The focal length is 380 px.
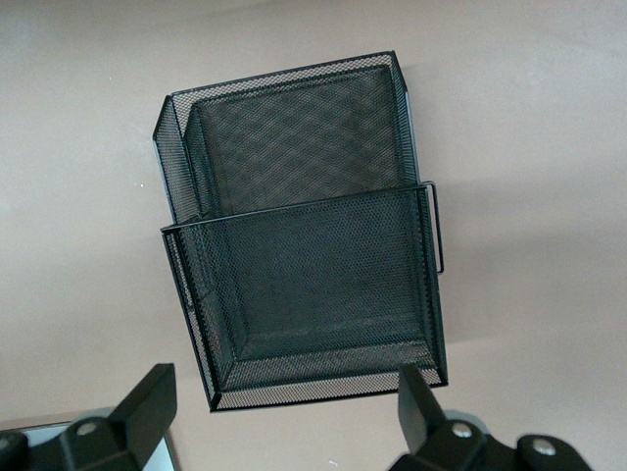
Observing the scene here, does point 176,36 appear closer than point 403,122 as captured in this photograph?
No

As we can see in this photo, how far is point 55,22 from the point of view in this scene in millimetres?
466

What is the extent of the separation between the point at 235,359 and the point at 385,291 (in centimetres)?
21.2

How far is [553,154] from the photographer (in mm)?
460

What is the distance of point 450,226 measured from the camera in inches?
19.15

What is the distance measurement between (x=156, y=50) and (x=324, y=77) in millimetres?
212

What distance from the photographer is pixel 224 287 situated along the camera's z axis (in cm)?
48.3

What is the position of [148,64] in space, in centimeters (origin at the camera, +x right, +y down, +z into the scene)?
(-20.9, -21.5, 47.0)

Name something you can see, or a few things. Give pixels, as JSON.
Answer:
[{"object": "mesh tray", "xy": [304, 235]}]

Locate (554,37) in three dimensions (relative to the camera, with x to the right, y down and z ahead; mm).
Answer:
(276, -230, 434)

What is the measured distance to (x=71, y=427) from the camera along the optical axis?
105 mm

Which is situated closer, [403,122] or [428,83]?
[403,122]

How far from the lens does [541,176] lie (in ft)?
1.53

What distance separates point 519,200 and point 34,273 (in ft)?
2.20

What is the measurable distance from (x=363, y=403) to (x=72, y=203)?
496mm

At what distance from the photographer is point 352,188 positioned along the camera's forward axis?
0.49 m

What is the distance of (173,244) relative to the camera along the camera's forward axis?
370mm

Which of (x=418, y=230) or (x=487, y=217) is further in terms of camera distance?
(x=487, y=217)
